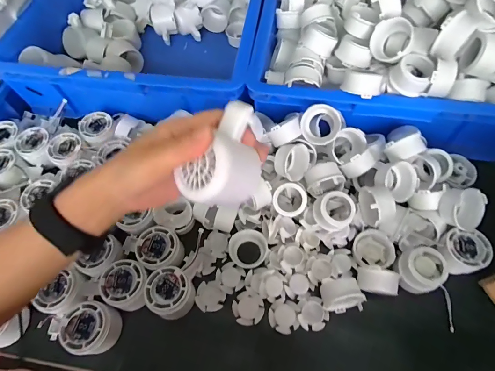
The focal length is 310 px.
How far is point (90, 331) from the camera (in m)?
0.37
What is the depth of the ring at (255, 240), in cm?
44.4
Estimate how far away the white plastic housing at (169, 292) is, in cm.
40.5
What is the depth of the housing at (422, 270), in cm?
40.8
